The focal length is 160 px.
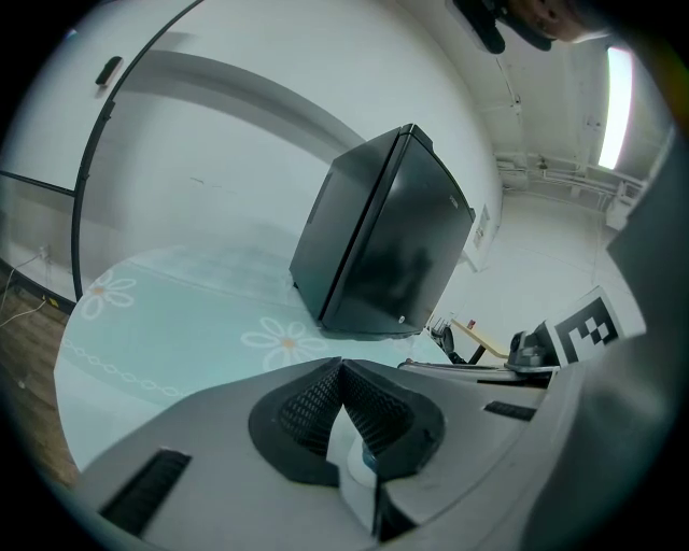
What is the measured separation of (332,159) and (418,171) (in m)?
0.67

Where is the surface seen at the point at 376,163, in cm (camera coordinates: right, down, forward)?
(6.4, -23.4, 29.4)

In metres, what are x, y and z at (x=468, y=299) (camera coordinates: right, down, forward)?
(2.014, 0.391, 2.267)

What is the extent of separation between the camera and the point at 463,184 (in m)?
1.21

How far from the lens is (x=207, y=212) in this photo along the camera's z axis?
22.49 inches

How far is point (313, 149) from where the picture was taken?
2.273ft

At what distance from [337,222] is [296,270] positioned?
9.35 inches

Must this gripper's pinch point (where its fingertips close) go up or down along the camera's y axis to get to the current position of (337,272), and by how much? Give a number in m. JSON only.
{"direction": "up", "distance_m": 0.059}

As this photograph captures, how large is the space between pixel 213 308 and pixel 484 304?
9.957ft

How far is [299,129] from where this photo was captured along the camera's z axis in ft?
2.04

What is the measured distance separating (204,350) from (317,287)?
250mm

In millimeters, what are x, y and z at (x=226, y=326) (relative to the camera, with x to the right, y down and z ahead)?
(-201, 87, 234)

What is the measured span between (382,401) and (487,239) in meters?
2.93

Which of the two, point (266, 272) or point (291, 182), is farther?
point (291, 182)

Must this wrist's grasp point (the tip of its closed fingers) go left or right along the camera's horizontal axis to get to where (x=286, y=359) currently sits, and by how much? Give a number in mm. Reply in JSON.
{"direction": "left", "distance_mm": 101}

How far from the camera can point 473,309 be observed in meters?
2.17

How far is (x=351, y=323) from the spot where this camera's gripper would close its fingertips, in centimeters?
23.5

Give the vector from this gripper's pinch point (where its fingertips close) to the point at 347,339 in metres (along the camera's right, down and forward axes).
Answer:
(-0.003, 0.095, 0.253)

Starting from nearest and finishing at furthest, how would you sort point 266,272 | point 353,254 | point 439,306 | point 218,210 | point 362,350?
point 353,254 < point 362,350 < point 266,272 < point 218,210 < point 439,306

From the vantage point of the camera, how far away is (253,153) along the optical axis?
57.5 centimetres

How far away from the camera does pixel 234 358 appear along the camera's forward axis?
0.616 feet

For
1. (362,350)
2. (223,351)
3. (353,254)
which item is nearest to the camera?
(223,351)

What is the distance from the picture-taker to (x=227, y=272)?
0.41 metres

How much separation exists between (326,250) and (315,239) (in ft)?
0.31

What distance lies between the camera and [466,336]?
211.9 cm

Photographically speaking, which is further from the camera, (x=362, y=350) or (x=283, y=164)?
(x=283, y=164)

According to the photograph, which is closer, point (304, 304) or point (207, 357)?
point (207, 357)
